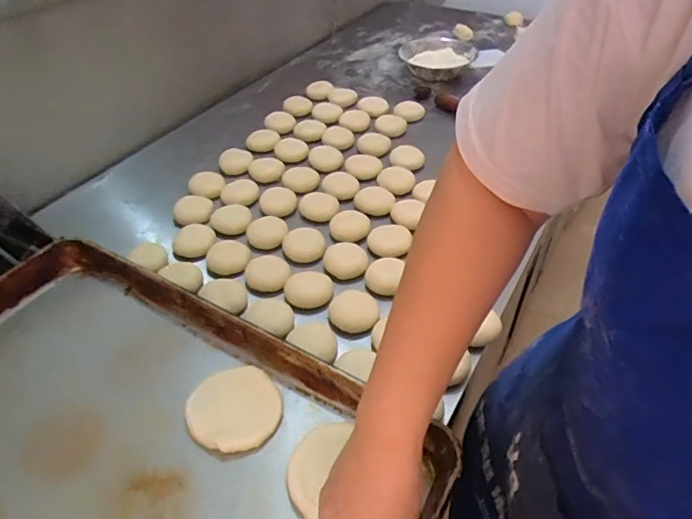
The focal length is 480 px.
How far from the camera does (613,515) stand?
289 millimetres

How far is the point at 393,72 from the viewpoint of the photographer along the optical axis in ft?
4.079

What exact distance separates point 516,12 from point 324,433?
144.5cm

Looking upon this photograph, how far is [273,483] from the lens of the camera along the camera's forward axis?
0.472 m

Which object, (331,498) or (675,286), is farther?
(331,498)

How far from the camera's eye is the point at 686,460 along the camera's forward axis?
17.7 centimetres

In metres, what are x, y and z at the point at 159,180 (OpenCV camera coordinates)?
(-0.363, -0.155, 0.936)

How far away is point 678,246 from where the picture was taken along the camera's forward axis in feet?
0.550

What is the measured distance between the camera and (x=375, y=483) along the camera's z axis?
34.3cm

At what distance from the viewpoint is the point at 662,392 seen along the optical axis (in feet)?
0.594

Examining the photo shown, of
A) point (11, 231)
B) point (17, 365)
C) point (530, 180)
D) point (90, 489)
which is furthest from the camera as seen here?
point (11, 231)

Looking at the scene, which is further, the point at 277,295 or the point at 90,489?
the point at 277,295

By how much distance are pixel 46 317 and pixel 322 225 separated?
412 mm

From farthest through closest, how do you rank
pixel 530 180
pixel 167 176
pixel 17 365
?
pixel 167 176
pixel 17 365
pixel 530 180

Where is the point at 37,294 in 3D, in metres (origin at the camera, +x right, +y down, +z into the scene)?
(-0.425, 0.048, 0.661)

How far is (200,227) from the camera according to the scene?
30.94 inches

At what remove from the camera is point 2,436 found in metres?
0.532

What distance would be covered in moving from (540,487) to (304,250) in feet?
1.590

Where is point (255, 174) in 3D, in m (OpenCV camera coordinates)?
(-0.170, -0.161, 0.906)

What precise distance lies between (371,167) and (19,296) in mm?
589

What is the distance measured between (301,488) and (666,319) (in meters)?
0.372

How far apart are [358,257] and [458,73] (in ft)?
2.197

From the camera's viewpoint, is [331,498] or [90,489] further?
[90,489]
